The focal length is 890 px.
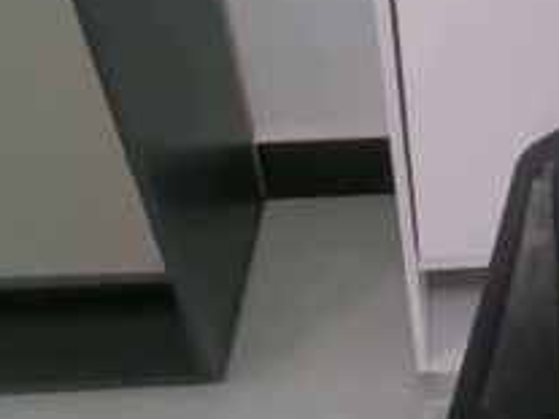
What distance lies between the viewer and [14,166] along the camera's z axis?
50.2cm

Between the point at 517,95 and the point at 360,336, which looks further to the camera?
the point at 360,336

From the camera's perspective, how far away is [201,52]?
587 mm

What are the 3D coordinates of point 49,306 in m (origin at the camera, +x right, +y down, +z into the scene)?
(-0.146, 0.064, 0.636)

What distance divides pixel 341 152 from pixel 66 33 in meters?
0.302

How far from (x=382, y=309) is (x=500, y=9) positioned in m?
0.287

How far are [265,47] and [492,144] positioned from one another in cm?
26.1

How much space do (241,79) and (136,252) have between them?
203mm

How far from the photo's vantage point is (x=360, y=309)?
2.100 feet

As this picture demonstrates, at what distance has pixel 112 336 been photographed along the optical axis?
2.021 ft

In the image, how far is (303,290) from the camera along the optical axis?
665 mm

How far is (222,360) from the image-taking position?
1.978 feet

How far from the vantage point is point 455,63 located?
427 millimetres

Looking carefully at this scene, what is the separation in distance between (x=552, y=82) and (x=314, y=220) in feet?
1.039

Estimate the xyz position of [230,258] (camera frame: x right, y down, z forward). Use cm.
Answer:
(-3.1, 3.4, 63.8)

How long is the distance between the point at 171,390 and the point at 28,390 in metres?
0.090

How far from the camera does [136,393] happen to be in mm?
619

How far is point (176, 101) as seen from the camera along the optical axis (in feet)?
1.791

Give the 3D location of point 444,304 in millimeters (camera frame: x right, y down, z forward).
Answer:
(114, 67, 609)
